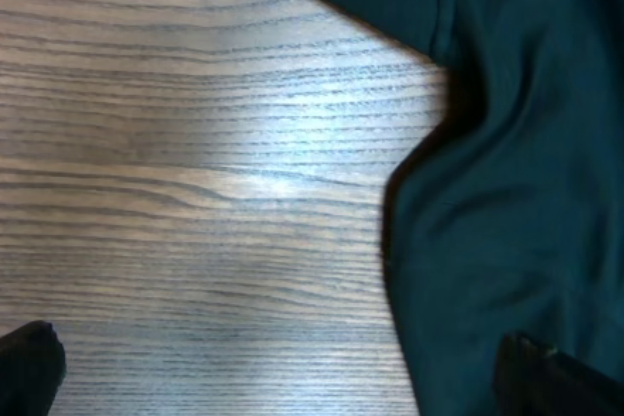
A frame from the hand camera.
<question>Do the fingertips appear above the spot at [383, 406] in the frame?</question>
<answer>yes</answer>
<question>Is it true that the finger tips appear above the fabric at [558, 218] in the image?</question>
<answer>no</answer>
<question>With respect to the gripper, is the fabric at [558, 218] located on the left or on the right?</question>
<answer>right</answer>
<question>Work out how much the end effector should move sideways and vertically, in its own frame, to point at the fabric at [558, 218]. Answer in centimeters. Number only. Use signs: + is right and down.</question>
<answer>(14.0, 4.3)</answer>
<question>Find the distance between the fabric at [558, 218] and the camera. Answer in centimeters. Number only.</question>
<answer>22.7</answer>
